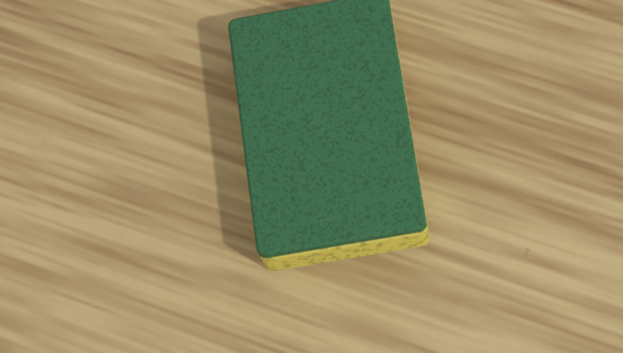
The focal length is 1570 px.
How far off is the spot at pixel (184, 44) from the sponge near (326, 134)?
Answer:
8.5cm.
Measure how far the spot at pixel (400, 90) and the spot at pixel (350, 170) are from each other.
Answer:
3.8cm.
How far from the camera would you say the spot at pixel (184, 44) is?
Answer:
65.1cm.
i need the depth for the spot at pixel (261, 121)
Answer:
60.8cm.
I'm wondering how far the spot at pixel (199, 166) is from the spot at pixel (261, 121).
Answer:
3.9cm.
